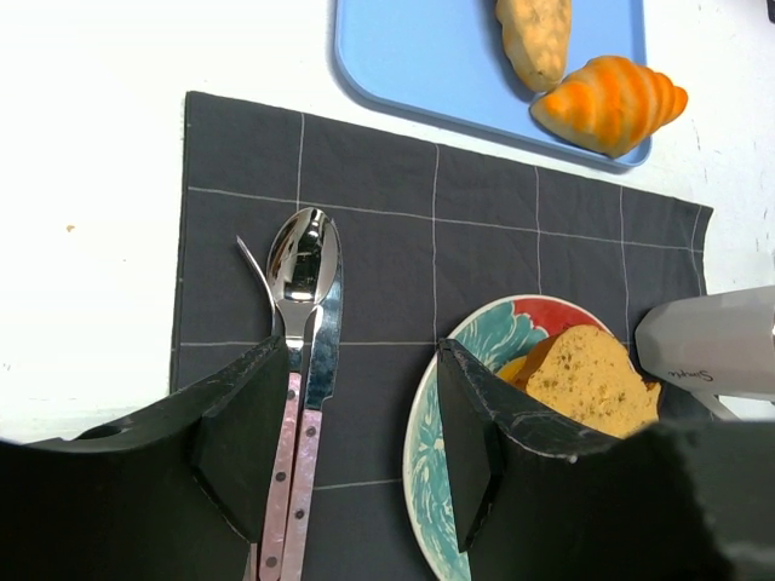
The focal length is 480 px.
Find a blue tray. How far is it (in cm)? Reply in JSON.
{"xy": [426, 57], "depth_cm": 34.9}
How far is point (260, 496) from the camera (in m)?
0.11
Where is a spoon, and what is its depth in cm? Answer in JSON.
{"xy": [305, 247], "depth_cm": 26.4}
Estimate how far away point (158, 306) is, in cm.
25.6
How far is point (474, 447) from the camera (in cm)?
8.7
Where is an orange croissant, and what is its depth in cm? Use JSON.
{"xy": [614, 102], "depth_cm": 36.5}
